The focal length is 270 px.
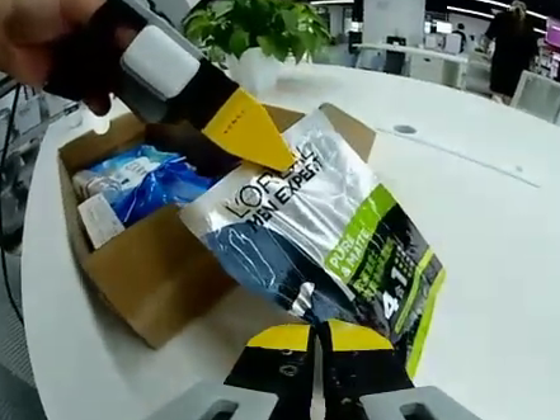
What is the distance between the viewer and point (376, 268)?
0.432 feet

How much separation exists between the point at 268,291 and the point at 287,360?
36 millimetres

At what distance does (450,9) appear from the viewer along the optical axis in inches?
152.43

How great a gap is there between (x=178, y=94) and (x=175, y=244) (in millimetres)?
79

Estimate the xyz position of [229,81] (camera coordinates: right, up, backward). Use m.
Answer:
(-0.024, 0.056, -0.108)

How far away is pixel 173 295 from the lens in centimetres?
15.1

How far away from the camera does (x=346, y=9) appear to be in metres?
4.613

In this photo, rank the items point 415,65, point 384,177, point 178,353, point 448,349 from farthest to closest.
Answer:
point 415,65 → point 384,177 → point 178,353 → point 448,349

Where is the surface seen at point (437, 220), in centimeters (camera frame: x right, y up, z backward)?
(15.4, -1.2, -23.3)

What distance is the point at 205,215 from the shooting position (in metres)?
0.112

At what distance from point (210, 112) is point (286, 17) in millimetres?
577

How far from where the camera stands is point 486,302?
0.152 m

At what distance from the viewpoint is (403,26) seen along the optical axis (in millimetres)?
3865

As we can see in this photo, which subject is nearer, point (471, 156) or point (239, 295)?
point (239, 295)

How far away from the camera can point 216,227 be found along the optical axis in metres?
0.112

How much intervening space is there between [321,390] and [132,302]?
117mm

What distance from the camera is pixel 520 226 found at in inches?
8.06

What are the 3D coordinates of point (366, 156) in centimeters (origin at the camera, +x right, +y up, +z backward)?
(9.8, 6.1, -29.1)

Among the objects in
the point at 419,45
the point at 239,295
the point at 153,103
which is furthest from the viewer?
the point at 419,45

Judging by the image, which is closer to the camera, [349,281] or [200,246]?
[349,281]

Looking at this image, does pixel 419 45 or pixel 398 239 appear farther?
pixel 419 45

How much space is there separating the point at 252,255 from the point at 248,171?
38 mm

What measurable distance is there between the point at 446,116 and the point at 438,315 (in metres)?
0.502
